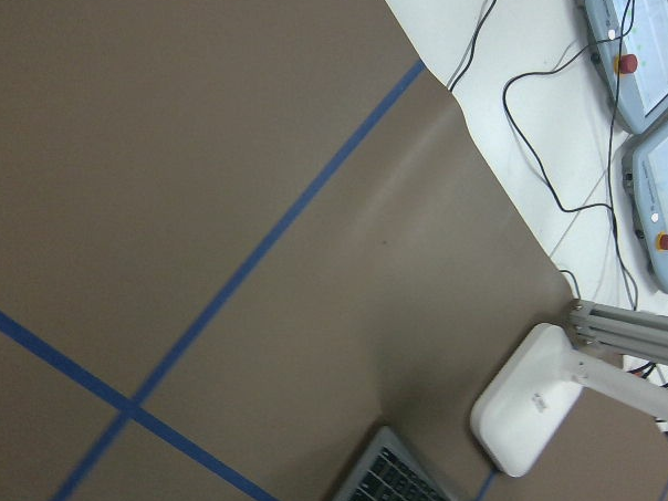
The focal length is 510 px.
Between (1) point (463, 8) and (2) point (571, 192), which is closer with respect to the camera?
(1) point (463, 8)

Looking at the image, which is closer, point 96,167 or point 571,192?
point 96,167

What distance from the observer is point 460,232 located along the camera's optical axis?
21.21 inches

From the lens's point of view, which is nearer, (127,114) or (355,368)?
(127,114)

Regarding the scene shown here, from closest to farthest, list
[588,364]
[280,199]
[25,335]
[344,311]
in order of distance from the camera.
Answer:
1. [25,335]
2. [280,199]
3. [344,311]
4. [588,364]

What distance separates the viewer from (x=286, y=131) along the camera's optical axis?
0.427 meters

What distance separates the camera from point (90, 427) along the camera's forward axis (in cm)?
38.1

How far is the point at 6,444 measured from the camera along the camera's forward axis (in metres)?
0.354

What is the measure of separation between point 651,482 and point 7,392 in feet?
2.898

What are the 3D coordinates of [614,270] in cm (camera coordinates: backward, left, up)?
(-72.5, -39.5, -2.8)

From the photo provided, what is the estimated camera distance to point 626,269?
0.740 meters

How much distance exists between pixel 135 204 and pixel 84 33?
118 millimetres

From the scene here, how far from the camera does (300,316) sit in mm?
458

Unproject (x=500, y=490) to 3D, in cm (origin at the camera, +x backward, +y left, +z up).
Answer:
(-61.7, -20.0, -28.9)

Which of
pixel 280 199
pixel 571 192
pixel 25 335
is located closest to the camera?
pixel 25 335

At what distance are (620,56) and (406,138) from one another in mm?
367

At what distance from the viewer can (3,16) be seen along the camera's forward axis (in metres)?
0.319

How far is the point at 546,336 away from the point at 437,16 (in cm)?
37.3

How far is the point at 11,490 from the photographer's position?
14.15 inches

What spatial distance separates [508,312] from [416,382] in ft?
0.477

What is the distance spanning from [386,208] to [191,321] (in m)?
0.206

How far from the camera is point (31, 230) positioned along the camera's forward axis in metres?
0.344

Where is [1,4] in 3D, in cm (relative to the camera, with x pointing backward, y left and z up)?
(-31.8, 20.8, 15.4)
